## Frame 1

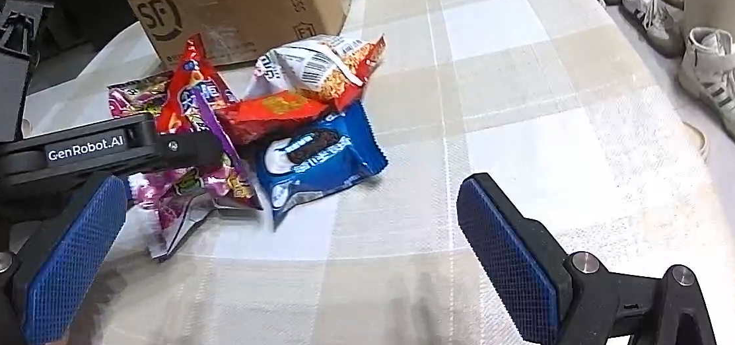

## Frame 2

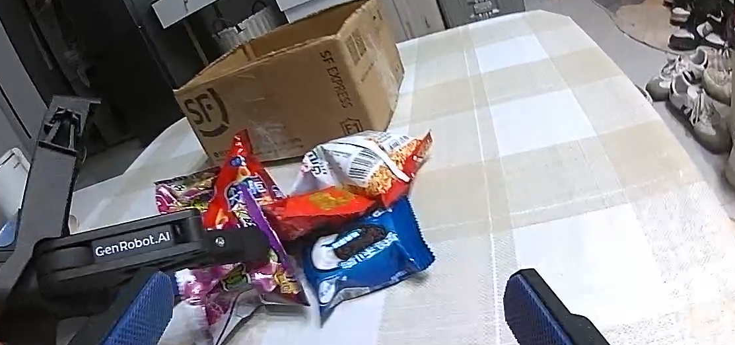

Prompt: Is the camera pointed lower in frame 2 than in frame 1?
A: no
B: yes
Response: A

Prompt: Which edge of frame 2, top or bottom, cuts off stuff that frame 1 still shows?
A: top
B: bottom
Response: B

